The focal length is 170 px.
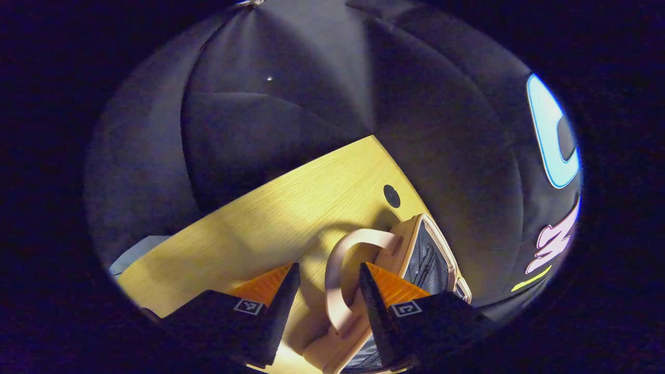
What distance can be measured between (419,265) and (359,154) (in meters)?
0.261

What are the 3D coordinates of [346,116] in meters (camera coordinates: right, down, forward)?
(0.025, -0.209, 0.380)

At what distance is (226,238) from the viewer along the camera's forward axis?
130 millimetres

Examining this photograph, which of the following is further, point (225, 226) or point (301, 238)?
point (301, 238)

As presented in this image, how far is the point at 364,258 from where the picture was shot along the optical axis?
0.702 feet

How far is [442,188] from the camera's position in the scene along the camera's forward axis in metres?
0.354

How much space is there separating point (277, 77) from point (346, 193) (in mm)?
307

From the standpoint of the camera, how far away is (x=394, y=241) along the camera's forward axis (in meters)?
0.202

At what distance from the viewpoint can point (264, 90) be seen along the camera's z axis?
0.282 metres

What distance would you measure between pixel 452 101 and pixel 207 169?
53.4cm

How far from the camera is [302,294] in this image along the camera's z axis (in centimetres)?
14.5

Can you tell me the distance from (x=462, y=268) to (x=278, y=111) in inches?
32.11

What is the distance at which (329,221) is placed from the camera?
0.216 metres

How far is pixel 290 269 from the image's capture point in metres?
0.122

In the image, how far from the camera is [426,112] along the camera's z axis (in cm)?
27.1

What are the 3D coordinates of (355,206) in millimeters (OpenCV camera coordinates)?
(29, 29, 256)

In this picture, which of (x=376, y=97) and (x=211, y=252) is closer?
(x=211, y=252)

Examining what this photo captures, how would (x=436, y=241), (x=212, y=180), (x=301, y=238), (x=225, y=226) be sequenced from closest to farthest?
1. (x=225, y=226)
2. (x=301, y=238)
3. (x=436, y=241)
4. (x=212, y=180)

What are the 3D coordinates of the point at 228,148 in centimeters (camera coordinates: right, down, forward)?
(-24.3, -10.9, 31.6)

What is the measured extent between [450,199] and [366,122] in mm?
310

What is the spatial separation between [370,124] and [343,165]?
197mm

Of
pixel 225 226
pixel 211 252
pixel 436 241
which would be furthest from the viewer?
pixel 436 241
